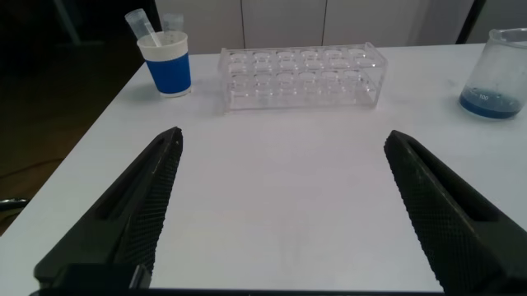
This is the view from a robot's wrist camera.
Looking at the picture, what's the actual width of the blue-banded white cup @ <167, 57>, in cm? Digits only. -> 6.4
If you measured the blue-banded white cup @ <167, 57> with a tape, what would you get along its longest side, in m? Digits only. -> 0.106
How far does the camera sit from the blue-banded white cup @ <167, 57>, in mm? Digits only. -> 406
